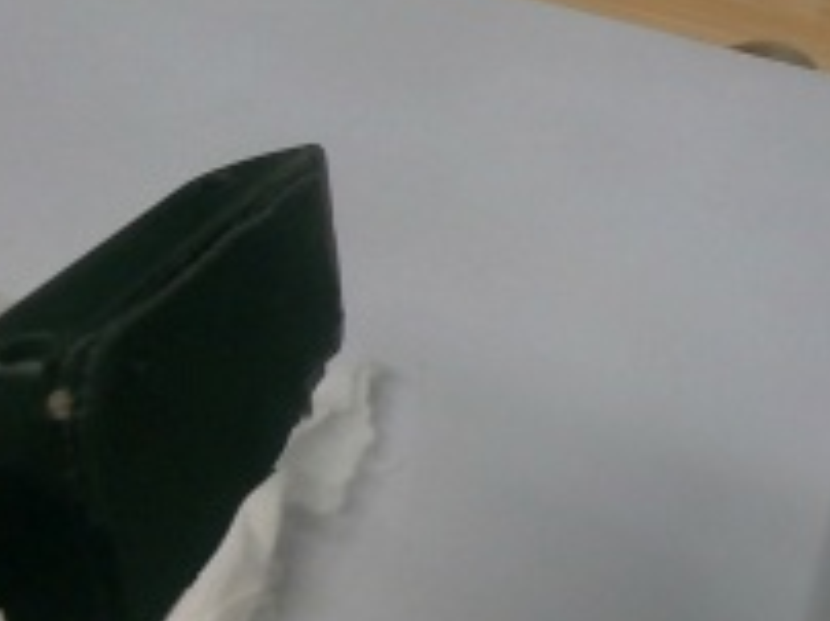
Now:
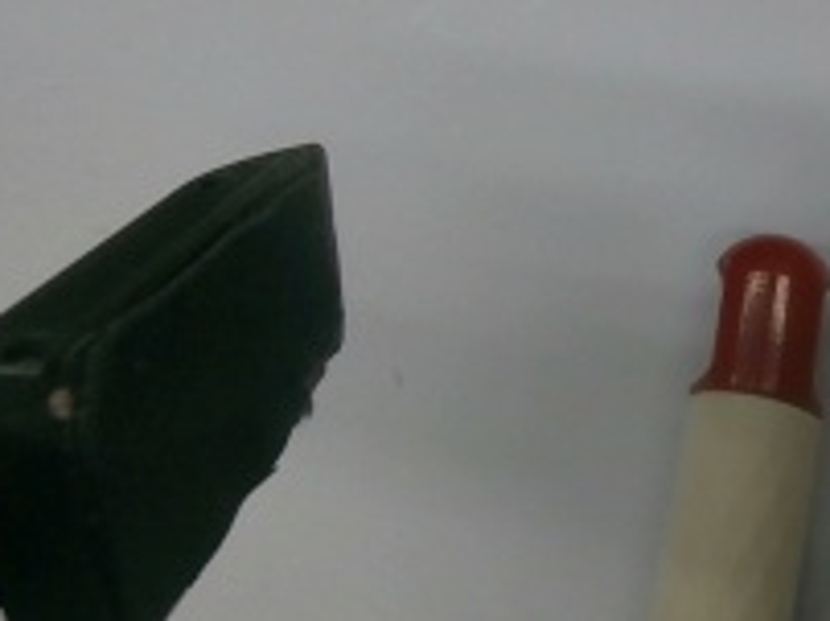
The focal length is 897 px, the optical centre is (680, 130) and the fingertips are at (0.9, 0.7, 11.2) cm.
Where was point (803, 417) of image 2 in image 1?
out of view
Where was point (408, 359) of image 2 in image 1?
[684, 382]
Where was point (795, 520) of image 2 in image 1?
out of view
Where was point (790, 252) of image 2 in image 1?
out of view
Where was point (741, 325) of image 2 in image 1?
out of view
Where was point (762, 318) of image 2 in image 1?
out of view
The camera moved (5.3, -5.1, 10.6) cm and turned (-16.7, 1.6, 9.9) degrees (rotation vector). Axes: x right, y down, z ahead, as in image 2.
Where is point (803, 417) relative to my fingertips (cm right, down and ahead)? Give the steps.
In image 1: out of view, so can't triangulate
Estimated depth: about 14.8 cm
Right of the camera = (x - centre x) * depth / focal length = (803 - 680) * 14.8 / 897 = 2.0 cm
Down from the camera = (y - centre y) * depth / focal length = (417 - 130) * 14.8 / 897 = 4.7 cm
From the fingertips = (right, down, depth) - fingertips = (2.0, 4.7, 14.8) - (0.9, 0.7, 11.2) = (1.1, 4.0, 3.6) cm
Between the fingers? no
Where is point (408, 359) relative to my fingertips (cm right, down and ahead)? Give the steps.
In image 1: (684, 382)
Lens distortion: small
With the camera's turn undone = (684, 382) rotated by (16.7, -1.6, -9.9) degrees = (679, 113)
Parallax in x = 679 - 408 = 271 px
Pixels from centre = 679 - 680 = -1 px
Depth = (focal length * move right - pixels from centre * move ahead) / parallax = (897 * 5.3 - (-1) * 10.6) / 271 = (4754.1 - (-10.6)) / 271 = 4764.7 / 271 = 17.6 cm
Right of the camera = (x - centre x) * depth / focal length = (408 - 680) * 17.6 / 897 = -5.3 cm
Down from the camera = (y - centre y) * depth / focal length = (359 - 130) * 17.6 / 897 = 4.5 cm
From the fingertips = (right, down, depth) - fingertips = (-5.3, 4.5, 17.6) - (0.9, 0.7, 11.2) = (-6.2, 3.8, 6.4) cm
Between the fingers? no
